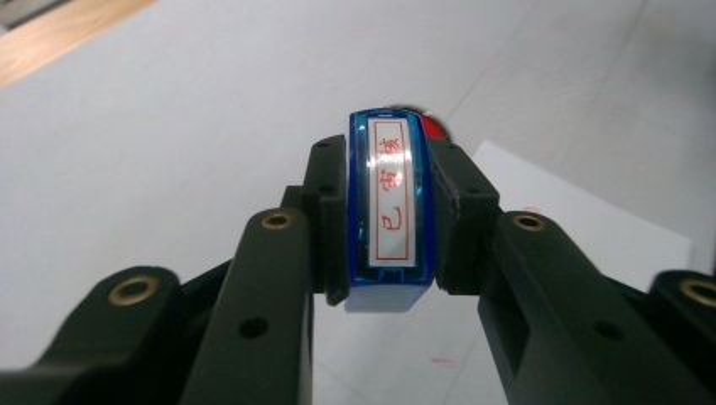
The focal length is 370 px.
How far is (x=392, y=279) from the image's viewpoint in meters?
0.10

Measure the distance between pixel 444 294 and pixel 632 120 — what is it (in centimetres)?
22.8

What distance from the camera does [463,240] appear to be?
8.7cm

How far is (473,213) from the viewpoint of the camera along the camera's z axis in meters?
0.08

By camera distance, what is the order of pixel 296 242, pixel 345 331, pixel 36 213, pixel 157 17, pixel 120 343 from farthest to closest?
pixel 157 17 > pixel 36 213 > pixel 345 331 > pixel 296 242 > pixel 120 343

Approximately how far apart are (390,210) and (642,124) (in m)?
0.31

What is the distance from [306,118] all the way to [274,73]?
5.9 cm

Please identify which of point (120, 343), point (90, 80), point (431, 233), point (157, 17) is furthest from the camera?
point (157, 17)

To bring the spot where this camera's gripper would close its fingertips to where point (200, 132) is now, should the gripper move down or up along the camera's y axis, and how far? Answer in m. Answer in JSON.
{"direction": "up", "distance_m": 0.048}

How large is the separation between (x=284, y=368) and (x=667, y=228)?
299 millimetres

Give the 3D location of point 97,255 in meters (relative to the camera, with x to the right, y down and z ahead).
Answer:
(-0.158, 0.032, 0.220)

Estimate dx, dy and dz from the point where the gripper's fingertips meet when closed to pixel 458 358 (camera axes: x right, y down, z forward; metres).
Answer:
(0.050, 0.090, 0.092)

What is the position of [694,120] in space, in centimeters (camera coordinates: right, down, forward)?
(28.0, -6.8, 30.3)

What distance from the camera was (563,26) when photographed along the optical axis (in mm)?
359

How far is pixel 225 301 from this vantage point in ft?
0.19

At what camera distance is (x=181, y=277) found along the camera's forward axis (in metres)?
0.21

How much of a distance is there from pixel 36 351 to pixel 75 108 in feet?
0.59

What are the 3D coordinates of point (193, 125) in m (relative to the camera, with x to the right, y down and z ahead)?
(-0.124, -0.058, 0.275)

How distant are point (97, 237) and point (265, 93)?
6.16 inches

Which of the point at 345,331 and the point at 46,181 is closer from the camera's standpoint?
the point at 345,331

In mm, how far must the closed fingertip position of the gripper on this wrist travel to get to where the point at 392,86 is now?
219

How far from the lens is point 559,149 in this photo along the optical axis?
279mm

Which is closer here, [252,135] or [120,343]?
[120,343]

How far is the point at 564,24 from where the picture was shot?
36.1 cm

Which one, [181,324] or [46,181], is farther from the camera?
[46,181]

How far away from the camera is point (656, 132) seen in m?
0.29

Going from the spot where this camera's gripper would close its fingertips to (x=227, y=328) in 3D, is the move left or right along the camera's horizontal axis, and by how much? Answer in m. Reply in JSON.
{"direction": "left", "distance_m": 0.024}
